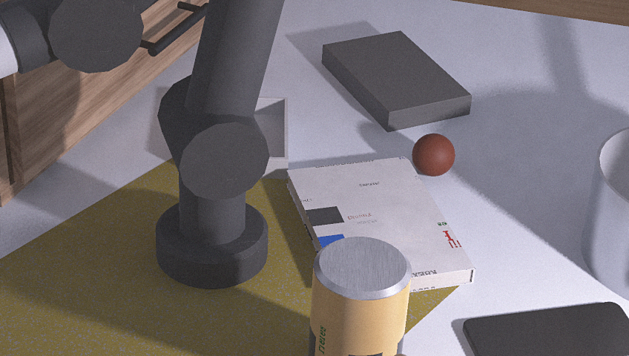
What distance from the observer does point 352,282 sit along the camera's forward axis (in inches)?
34.76

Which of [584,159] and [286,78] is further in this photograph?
[286,78]

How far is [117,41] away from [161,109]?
82 millimetres

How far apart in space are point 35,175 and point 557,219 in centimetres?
49.8

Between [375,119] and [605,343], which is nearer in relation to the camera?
[605,343]

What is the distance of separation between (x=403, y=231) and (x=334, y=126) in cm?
21.2

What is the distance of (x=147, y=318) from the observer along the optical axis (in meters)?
1.003

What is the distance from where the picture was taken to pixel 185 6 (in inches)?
51.30

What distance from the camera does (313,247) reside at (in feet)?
3.590

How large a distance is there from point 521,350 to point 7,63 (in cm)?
47.1

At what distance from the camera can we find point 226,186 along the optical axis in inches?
38.82

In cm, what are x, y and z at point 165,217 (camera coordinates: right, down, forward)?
(-13.1, 3.5, 106.2)

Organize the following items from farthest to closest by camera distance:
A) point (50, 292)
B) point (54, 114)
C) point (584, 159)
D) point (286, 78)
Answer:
point (286, 78) → point (584, 159) → point (54, 114) → point (50, 292)

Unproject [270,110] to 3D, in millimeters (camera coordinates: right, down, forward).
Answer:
(-47, -71, 1271)

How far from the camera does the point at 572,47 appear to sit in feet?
4.733

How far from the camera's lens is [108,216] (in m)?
1.118

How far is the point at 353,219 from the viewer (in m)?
1.104
